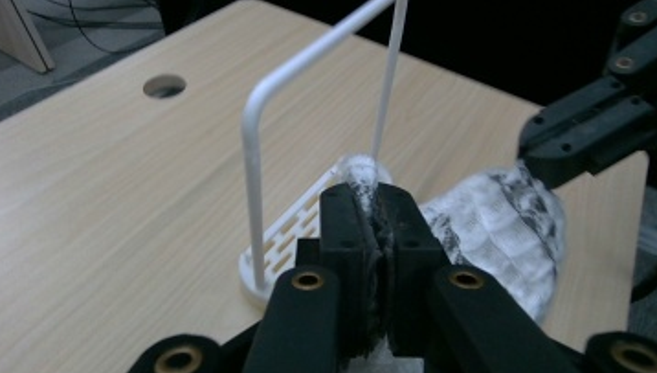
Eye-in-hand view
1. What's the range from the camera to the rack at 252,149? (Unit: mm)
172 mm.
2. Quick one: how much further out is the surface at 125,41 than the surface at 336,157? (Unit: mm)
1238 mm.
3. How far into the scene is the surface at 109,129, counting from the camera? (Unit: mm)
415 mm.
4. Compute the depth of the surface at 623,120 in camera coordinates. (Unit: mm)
133 mm.
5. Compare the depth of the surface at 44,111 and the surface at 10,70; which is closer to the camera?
The surface at 44,111.
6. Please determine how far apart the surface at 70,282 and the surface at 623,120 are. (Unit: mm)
353 mm.
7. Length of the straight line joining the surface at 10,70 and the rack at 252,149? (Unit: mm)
1782 mm.
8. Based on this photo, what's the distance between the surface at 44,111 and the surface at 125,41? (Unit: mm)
1429 mm.
